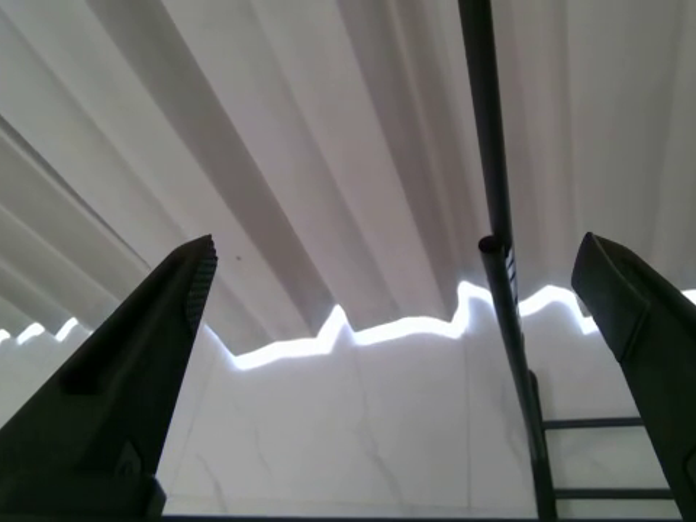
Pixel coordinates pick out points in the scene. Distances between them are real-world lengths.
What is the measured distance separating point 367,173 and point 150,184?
0.475 metres

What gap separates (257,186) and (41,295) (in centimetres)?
101.2

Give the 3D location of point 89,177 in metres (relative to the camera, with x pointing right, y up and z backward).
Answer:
(-0.575, 0.185, -1.044)

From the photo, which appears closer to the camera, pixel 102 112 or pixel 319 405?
pixel 102 112

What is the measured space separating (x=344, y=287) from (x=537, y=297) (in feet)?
1.568

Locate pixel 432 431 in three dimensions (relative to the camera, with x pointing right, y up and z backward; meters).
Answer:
(0.193, -0.387, -1.052)

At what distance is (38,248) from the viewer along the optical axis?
1.370 metres

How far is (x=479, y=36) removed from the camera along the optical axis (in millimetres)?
301

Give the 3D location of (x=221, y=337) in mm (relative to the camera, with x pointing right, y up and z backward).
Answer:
(-359, -217, -1331)

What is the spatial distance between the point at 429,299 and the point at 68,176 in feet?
2.925

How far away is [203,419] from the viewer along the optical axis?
4.162 feet

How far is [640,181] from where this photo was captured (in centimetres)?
86.2

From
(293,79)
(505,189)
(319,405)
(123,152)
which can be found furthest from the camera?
(319,405)

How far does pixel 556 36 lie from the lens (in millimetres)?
708

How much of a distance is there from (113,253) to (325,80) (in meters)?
0.913

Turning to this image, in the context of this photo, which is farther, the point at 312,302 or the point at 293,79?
the point at 312,302

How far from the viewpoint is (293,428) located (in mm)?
1168

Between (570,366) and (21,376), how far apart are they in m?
1.743

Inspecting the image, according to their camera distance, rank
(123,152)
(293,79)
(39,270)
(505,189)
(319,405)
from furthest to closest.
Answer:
1. (39,270)
2. (319,405)
3. (123,152)
4. (293,79)
5. (505,189)

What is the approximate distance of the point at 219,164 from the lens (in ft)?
3.116

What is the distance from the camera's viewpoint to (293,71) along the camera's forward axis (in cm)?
79.0

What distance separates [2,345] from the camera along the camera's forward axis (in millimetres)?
1751

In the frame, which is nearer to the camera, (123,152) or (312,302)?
(123,152)
